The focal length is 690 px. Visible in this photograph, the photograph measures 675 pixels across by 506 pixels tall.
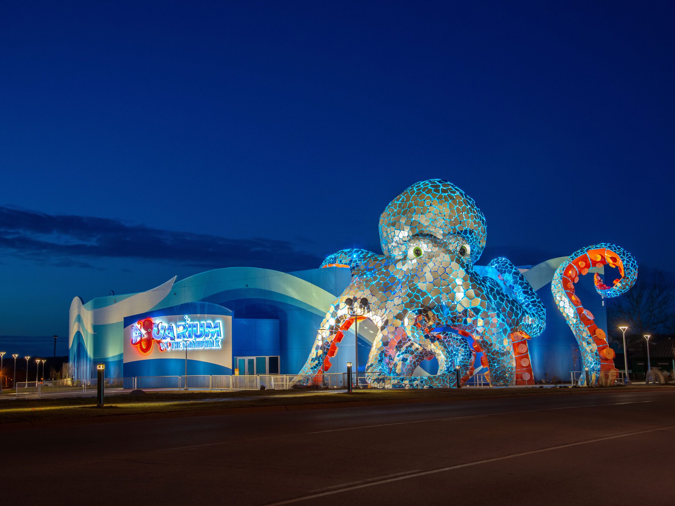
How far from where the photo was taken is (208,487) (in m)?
6.60

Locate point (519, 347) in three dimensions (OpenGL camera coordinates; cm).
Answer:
(796, -414, -3002)

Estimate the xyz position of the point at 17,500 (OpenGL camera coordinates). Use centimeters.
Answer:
(-284, -219, -609)

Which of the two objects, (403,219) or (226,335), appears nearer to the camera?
(403,219)

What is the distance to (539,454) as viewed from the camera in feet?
28.4

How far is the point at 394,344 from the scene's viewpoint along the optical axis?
2738 cm

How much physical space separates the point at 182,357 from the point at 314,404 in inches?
866

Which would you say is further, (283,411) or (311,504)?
(283,411)

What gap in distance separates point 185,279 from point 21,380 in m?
37.0

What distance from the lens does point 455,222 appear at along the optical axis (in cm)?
2739

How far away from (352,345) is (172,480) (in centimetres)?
2778

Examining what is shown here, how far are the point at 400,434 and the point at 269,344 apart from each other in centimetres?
2721

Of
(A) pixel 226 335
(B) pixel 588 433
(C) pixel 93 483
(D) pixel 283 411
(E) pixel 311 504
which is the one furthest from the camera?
(A) pixel 226 335

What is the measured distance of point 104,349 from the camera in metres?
47.5

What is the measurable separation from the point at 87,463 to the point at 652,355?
55115mm

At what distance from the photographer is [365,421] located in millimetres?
13232

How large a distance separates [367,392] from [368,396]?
2.31 m

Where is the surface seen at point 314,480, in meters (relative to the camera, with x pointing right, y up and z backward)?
(-0.23, -2.30, -6.93)

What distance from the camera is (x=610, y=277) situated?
154ft

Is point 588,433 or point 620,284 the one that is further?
point 620,284

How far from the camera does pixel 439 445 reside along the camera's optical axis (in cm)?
953

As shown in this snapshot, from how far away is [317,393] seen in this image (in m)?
22.7

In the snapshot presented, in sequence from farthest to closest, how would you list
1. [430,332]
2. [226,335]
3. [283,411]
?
[226,335]
[430,332]
[283,411]
